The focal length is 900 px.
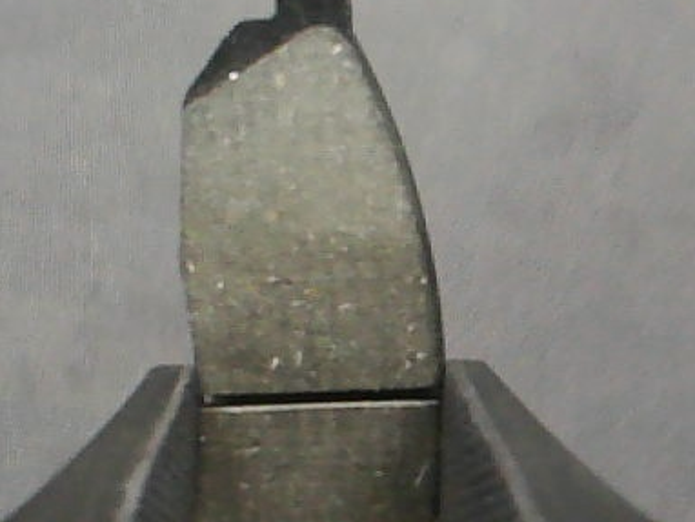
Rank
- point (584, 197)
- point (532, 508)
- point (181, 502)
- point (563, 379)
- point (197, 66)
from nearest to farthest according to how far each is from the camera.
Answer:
point (532, 508), point (181, 502), point (563, 379), point (584, 197), point (197, 66)

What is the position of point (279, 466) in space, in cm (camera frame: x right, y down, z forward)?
(-0.9, 2.8, 12.5)

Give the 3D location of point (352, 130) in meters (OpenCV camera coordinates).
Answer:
(0.001, -0.018, 0.120)

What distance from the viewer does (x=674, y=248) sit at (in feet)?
1.23

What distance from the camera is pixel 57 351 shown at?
37.8 centimetres

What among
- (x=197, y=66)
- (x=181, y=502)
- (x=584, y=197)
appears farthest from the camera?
(x=197, y=66)

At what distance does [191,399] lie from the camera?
4.26 inches

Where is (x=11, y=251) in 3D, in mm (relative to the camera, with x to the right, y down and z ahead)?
(-153, -4, 406)

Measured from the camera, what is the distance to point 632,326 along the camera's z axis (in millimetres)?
358

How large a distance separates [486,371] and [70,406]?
0.28 metres

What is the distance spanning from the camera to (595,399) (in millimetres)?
345

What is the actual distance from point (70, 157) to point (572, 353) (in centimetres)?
24.9

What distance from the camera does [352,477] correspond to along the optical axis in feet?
0.41

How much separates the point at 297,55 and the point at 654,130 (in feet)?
1.05

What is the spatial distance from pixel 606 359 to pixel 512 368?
3.6cm

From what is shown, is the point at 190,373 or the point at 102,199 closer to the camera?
the point at 190,373

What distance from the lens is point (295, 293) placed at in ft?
0.40

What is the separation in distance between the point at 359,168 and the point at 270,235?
15 millimetres

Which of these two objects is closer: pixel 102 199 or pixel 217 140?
pixel 217 140

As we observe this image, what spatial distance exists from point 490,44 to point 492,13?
0.069ft

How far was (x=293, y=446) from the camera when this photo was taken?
12.4cm

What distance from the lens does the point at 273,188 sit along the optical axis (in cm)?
12.0

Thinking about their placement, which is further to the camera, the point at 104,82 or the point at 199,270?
the point at 104,82
